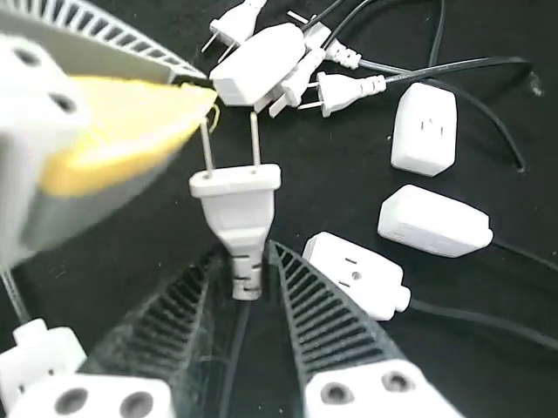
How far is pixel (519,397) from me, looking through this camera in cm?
Approx. 20cm.
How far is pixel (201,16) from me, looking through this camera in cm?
Approx. 24cm.
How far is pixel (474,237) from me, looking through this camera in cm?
Approx. 20cm.
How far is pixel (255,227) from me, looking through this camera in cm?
Approx. 11cm.
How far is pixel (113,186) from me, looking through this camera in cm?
Approx. 7cm.
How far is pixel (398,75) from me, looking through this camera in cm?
Approx. 23cm.
